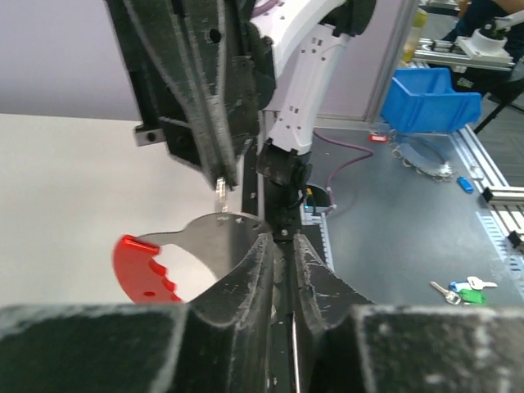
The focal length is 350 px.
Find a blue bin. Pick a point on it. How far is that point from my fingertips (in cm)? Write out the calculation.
Where the fingertips would meet: at (282, 240), depth ≈ 14.9 cm
Blue bin: at (425, 108), depth ≈ 86.5 cm
Forward = object depth - fingertip depth = 86.5 - 14.9 = 71.6 cm
Right of the fingertips ≈ 34.5 cm
Down from the fingertips ≈ -23.9 cm
Total distance = √(forward² + right² + down²) = √(71.6² + 34.5² + (-23.9)²) = 83.0 cm
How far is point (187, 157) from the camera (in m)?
0.200
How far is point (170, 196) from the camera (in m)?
0.686
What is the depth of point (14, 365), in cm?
3.1
